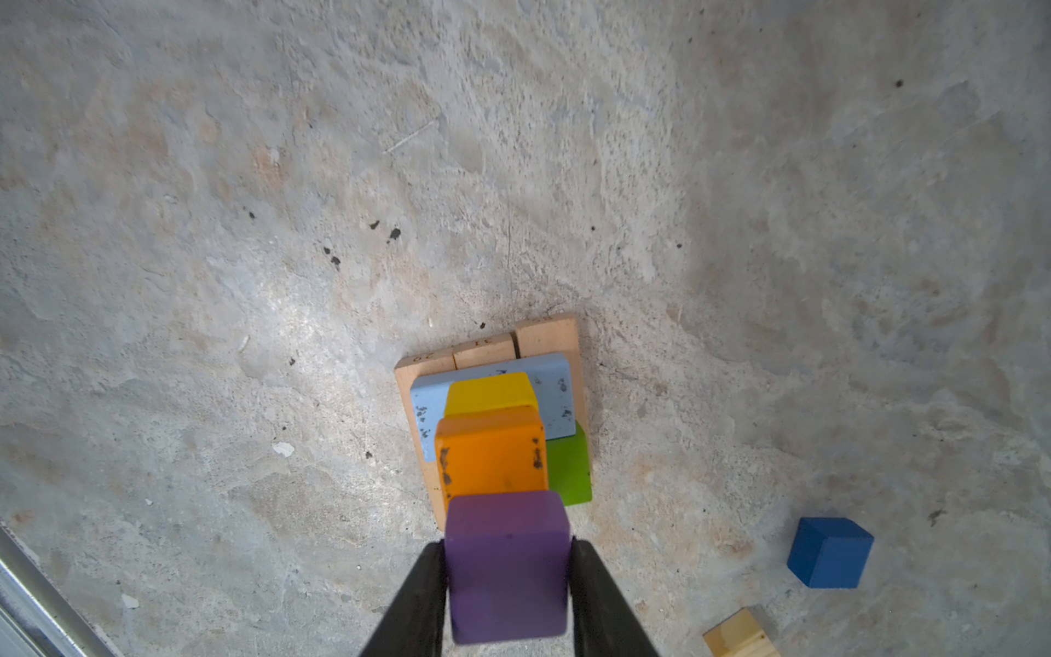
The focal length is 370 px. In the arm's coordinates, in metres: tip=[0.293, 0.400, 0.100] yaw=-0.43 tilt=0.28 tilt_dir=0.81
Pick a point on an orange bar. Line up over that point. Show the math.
Orange bar: at (490, 445)
Spot straight below the gripper: (502, 566)
Error right in the picture ≈ -0.002 m
Error up in the picture ≈ 0.028 m
Picture right, in the arm's axes = (cos(yaw), sin(yaw)) = (cos(-0.43), sin(-0.43)) = (0.909, -0.417)
Picture up, in the arm's axes = (-sin(yaw), cos(yaw)) = (0.417, 0.909)
Move = error right × picture right + error up × picture up = -0.002 × (0.909, -0.417) + 0.028 × (0.417, 0.909) = (0.010, 0.026) m
Goal = tip + move = (0.293, 0.400) + (0.010, 0.026) = (0.303, 0.426) m
Length of the move = √(0.010² + 0.026²) = 0.028 m
Lined up before moving (within 0.02 m)? 0.028 ≥ 0.02, so no
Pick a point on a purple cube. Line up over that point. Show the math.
Purple cube: at (509, 539)
Spot straight below the gripper: (502, 566)
Error right in the picture ≈ 0.002 m
Error up in the picture ≈ 0.013 m
Picture right, in the arm's axes = (cos(yaw), sin(yaw)) = (cos(-0.43), sin(-0.43)) = (0.909, -0.417)
Picture up, in the arm's axes = (-sin(yaw), cos(yaw)) = (0.417, 0.909)
Move = error right × picture right + error up × picture up = 0.002 × (0.909, -0.417) + 0.013 × (0.417, 0.909) = (0.007, 0.011) m
Goal = tip + move = (0.293, 0.400) + (0.007, 0.011) = (0.300, 0.411) m
Length of the move = √(0.007² + 0.011²) = 0.013 m
Lined up before moving (within 0.02 m)? 0.013 < 0.02, so yes
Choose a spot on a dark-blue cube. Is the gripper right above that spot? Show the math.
Dark-blue cube: at (833, 543)
Spot straight below the gripper: (502, 566)
Error right in the picture ≈ 0.177 m
Error up in the picture ≈ -0.057 m (measured in the arm's xy plane; from this camera angle, the point appears above the landing spot)
Picture right, in the arm's axes = (cos(yaw), sin(yaw)) = (cos(-0.43), sin(-0.43)) = (0.909, -0.417)
Picture up, in the arm's axes = (-sin(yaw), cos(yaw)) = (0.417, 0.909)
Move = error right × picture right + error up × picture up = 0.177 × (0.909, -0.417) + (-0.057) × (0.417, 0.909) = (0.137, -0.126) m
Goal = tip + move = (0.293, 0.400) + (0.137, -0.126) = (0.430, 0.274) m
Length of the move = √(0.137² + (-0.126)²) = 0.186 m
Lined up (within 0.02 m)? 0.186 ≥ 0.02, so no
